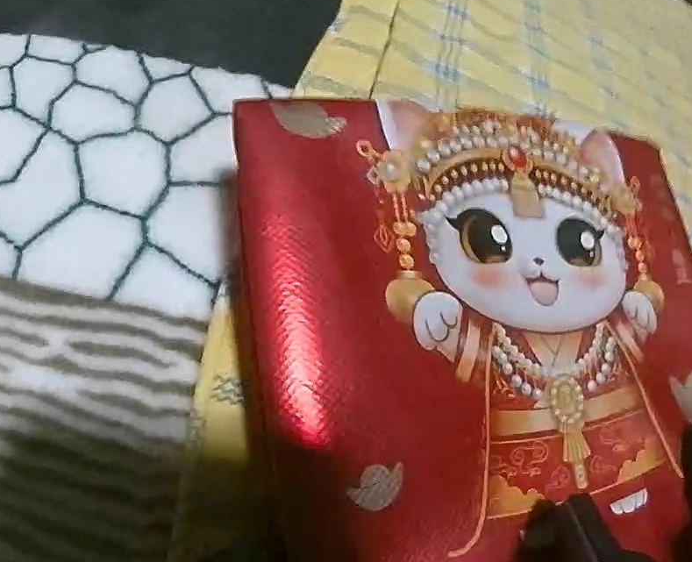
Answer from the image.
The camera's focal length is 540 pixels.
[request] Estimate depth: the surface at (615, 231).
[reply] In this image, the depth of the surface at (615, 231) is roughly 0.153 m.
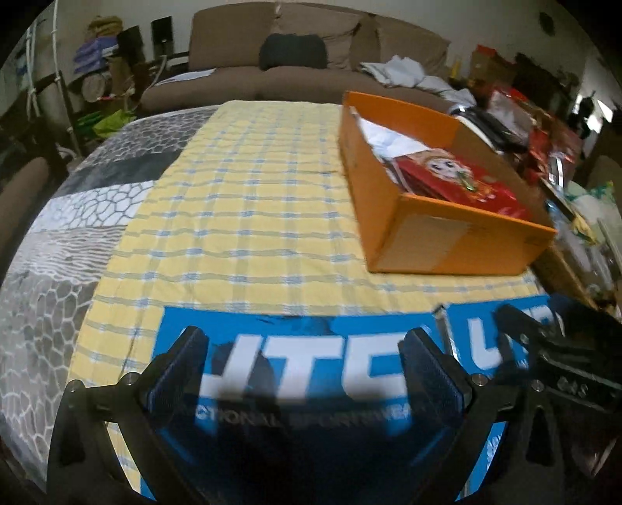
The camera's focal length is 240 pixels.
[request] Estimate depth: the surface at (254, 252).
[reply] In this image, the depth of the surface at (254, 252) is roughly 0.226 m.
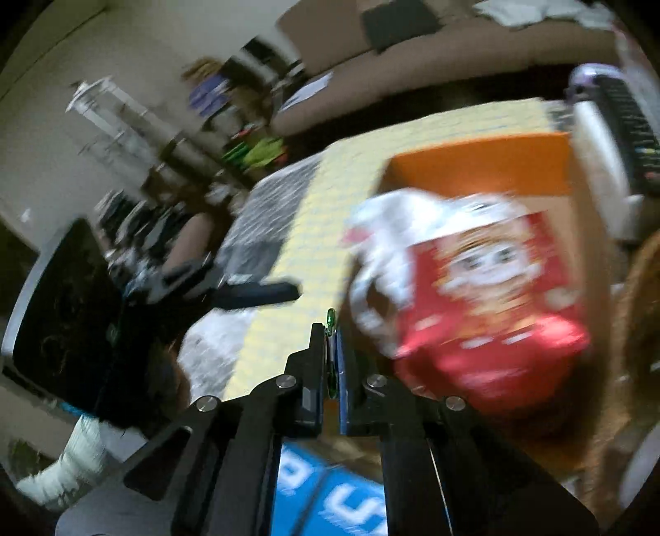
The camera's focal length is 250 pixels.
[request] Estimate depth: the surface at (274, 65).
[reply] In this image, the depth of the surface at (274, 65) is roughly 1.394 m.
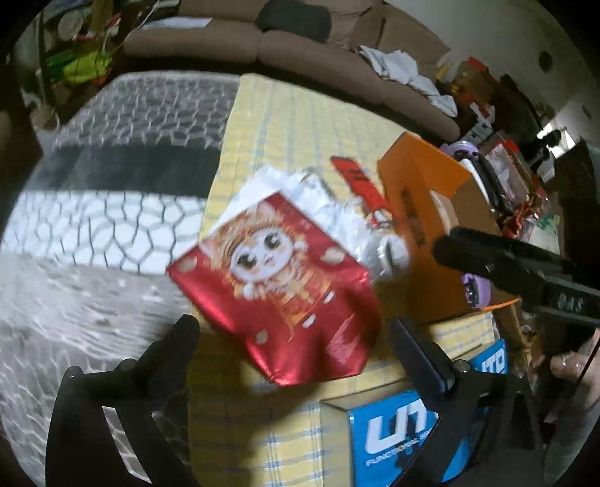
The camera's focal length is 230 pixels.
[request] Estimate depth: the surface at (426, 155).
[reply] In this image, the depth of the surface at (426, 155) is roughly 0.364 m.
